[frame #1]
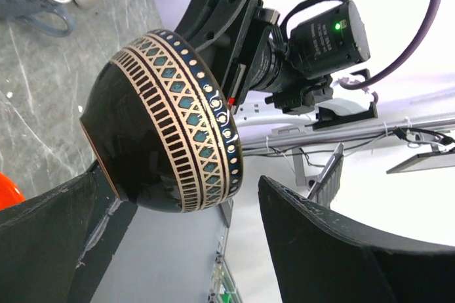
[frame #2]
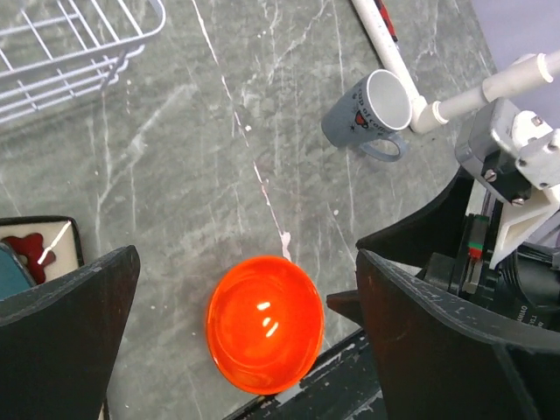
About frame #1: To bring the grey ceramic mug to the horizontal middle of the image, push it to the right.
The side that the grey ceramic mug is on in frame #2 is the right.
